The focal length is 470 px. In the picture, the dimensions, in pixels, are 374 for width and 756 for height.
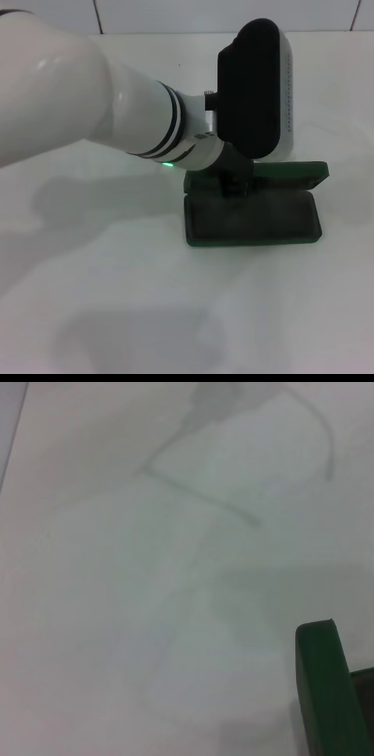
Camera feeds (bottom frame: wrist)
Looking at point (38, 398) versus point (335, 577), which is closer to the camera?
point (335, 577)

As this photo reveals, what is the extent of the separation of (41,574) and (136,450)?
0.471ft

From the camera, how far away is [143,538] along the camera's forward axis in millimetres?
389

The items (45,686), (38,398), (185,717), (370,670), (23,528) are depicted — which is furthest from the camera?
(38,398)

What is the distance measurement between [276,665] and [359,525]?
10.6 centimetres

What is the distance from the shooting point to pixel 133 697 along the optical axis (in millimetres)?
320

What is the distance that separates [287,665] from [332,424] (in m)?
0.19

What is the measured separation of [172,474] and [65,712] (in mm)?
210

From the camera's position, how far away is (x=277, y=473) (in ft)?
1.17

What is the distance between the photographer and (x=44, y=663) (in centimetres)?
37.1

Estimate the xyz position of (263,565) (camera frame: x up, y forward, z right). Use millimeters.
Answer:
(2, 323, 52)

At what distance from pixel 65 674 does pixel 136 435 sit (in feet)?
0.77

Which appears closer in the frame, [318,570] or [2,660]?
[318,570]

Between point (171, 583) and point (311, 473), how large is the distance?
0.424 ft

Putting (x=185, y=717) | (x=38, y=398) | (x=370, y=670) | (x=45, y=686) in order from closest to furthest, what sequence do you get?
(x=370, y=670) → (x=185, y=717) → (x=45, y=686) → (x=38, y=398)

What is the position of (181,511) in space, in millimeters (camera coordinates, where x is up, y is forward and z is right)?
(46, 383, -4)

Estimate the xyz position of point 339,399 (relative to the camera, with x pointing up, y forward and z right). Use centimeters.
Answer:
(13.0, 36.5, 11.7)

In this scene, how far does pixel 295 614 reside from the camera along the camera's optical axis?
11.60 inches

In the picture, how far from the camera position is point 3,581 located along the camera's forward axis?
1.451 feet

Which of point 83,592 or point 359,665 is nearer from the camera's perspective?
point 359,665

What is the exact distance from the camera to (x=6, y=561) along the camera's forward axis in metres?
0.46

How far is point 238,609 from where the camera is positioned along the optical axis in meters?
0.32

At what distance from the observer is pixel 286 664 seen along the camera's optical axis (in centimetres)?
28.2
